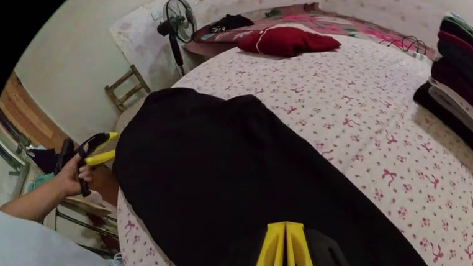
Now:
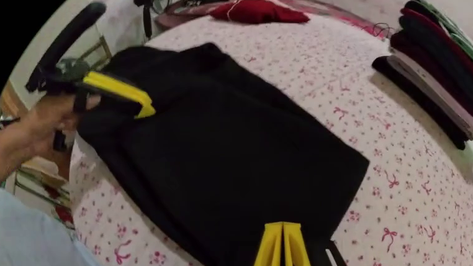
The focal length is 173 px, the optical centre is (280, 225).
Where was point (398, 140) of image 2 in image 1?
[446, 199]
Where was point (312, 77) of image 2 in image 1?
[357, 130]
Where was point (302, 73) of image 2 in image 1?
[346, 125]
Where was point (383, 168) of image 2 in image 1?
[430, 240]
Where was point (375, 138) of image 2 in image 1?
[423, 204]
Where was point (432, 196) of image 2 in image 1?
out of view
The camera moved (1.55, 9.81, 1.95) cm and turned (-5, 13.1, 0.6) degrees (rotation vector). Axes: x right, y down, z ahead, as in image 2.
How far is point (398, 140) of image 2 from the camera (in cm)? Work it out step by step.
Same point in image 1: (446, 199)
Lens distortion: too large to triangulate
Depth: about 28.4 cm
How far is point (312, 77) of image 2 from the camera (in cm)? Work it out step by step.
Same point in image 1: (357, 130)
Lens distortion: too large to triangulate
Depth: about 29.3 cm
